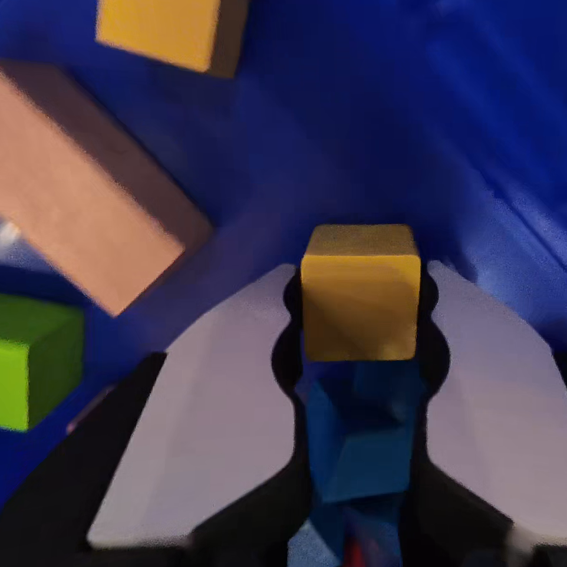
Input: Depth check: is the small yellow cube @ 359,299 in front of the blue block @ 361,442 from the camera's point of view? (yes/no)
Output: Yes
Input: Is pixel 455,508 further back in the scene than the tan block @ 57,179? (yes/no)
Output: No
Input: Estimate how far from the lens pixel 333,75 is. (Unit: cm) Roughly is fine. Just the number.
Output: 14
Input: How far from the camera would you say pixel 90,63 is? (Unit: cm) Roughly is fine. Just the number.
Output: 15
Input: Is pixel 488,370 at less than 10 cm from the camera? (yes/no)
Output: Yes
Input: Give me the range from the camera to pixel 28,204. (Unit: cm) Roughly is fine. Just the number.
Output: 13
